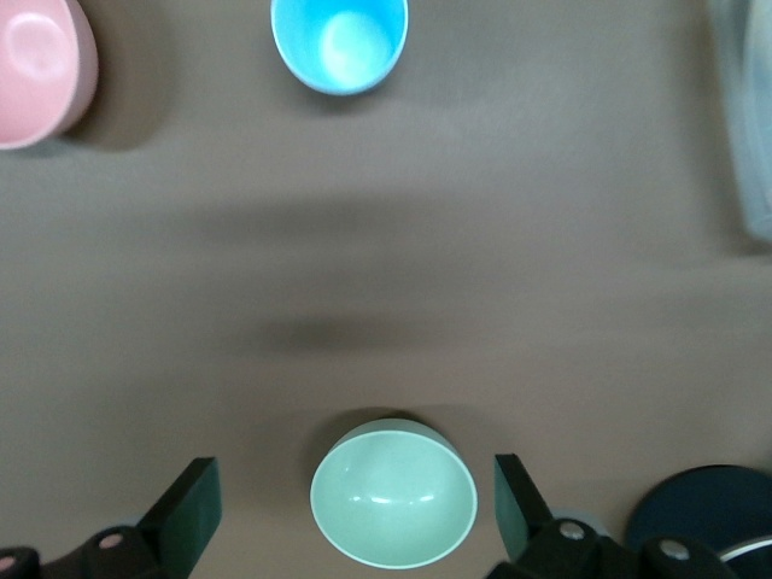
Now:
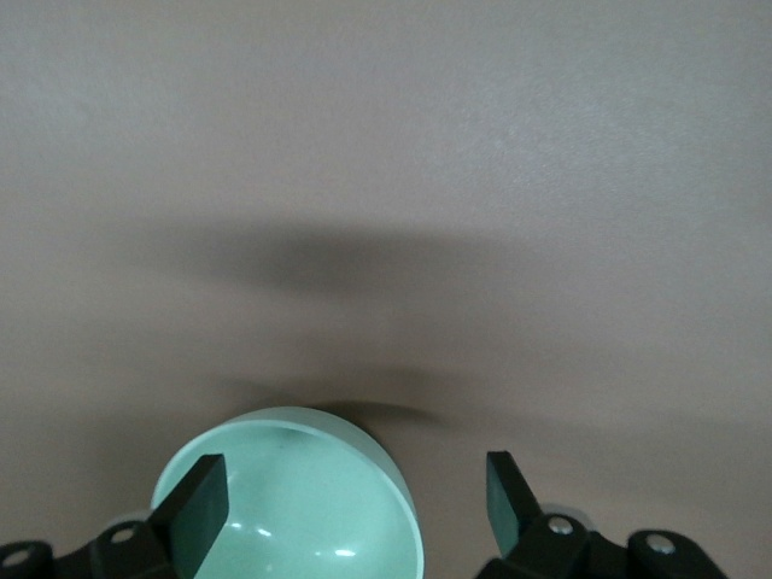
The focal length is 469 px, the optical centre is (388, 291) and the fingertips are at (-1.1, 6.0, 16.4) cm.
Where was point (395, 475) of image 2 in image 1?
[451, 445]
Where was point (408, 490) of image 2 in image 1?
[459, 452]
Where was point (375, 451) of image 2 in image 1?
[435, 434]
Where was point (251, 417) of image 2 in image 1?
[352, 434]
